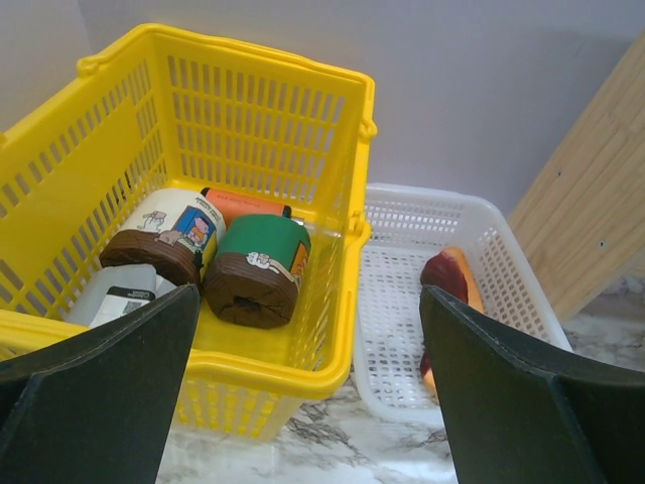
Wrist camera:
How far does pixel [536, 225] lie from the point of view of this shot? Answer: 553 millimetres, roughly.
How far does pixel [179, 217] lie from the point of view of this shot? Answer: 476 millimetres, roughly.
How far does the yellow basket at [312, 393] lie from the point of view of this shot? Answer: 236 millimetres, roughly.
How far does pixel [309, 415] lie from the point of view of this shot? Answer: 456 millimetres, roughly.
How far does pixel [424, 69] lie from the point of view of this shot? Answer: 540 millimetres, roughly.
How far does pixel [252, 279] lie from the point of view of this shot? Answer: 440 millimetres, roughly.
